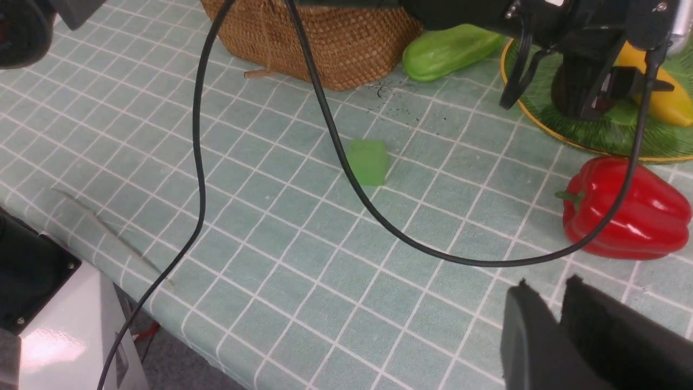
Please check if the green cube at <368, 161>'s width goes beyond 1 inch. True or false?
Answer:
True
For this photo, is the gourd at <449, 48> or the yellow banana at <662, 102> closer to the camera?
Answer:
The yellow banana
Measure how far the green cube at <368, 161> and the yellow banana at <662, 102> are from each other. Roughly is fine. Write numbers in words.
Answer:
Eleven inches
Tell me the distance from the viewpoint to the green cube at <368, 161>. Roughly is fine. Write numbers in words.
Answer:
Nineteen inches
